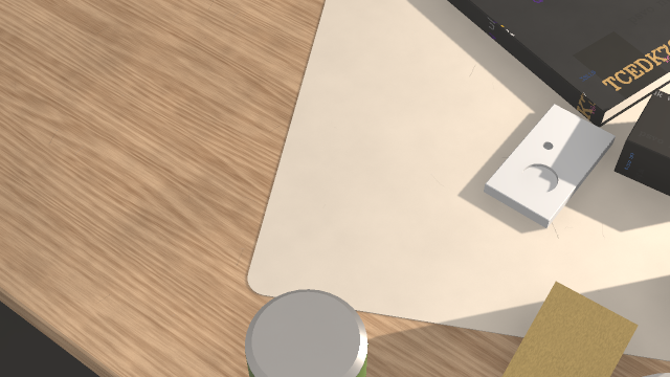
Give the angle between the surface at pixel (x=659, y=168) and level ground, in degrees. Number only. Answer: 90
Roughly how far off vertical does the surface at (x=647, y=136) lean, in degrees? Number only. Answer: 90
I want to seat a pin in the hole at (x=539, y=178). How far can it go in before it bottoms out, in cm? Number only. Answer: 0.3
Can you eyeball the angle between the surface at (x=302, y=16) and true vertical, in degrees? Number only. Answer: 90
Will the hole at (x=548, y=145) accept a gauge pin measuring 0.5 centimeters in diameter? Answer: Yes
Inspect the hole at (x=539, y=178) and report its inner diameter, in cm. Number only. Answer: 2.8
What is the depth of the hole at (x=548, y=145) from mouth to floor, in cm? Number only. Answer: 0.6
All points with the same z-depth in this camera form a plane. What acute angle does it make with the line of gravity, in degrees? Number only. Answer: 53
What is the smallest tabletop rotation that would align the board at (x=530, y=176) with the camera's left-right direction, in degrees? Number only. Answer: 52
